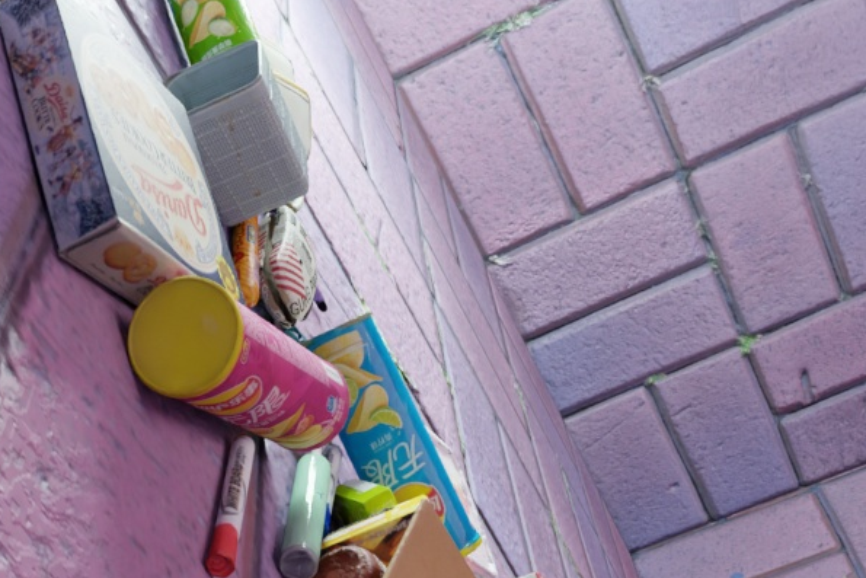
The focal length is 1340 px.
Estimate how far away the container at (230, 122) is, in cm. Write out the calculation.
Edge pixels: (221, 51), (282, 205)
Real span parallel to the image plane ≈ 13.3 cm
Apparent span = √((282 − 221)² + (205 − 51)²) = 166 px
Distance from the camera = focal length × real span / apparent span = 1340 × 13.3 / 166 = 107.4 cm
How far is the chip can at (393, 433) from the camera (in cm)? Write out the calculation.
Edge pixels: (350, 320), (463, 554)
Real span parallel to the image plane ≈ 21.1 cm
Apparent span = √((463 − 350)² + (554 − 320)²) = 260 px
Distance from the camera = focal length × real span / apparent span = 1340 × 21.1 / 260 = 108.7 cm
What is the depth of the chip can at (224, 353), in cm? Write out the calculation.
Edge pixels: (133, 315), (350, 409)
Real span parallel to the image plane ≈ 15.1 cm
Apparent span = √((350 − 133)² + (409 − 315)²) = 236 px
Distance from the camera = focal length × real span / apparent span = 1340 × 15.1 / 236 = 85.7 cm
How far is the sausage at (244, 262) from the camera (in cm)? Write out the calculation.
Edge pixels: (250, 217), (248, 306)
Real span parallel to the image plane ≈ 7.1 cm
Apparent span = √((250 − 248)² + (306 − 217)²) = 89 px
Distance from the camera = focal length × real span / apparent span = 1340 × 7.1 / 89 = 106.9 cm
